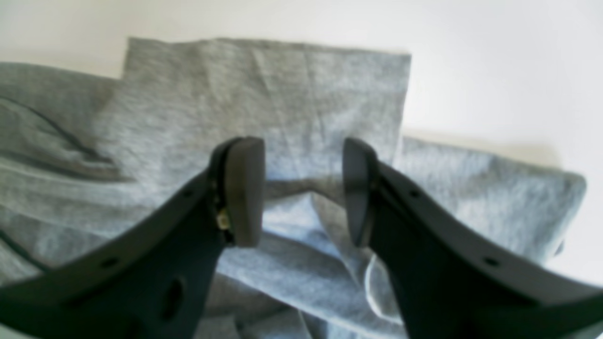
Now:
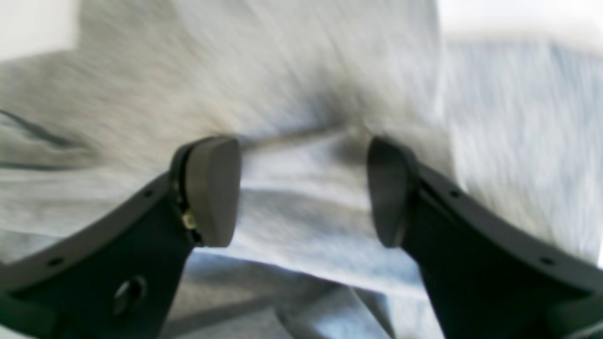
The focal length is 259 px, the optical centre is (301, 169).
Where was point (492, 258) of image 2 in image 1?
on the gripper
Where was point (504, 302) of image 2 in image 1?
on the gripper
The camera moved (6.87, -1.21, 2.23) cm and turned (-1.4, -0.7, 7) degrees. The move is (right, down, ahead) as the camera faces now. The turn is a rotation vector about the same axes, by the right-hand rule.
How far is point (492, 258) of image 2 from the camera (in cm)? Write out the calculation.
Same point in image 1: it moves with the camera, so can't triangulate
Estimated depth ~ 5.6 cm
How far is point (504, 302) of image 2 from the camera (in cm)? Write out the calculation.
Same point in image 1: it moves with the camera, so can't triangulate
Estimated depth ~ 5.4 cm
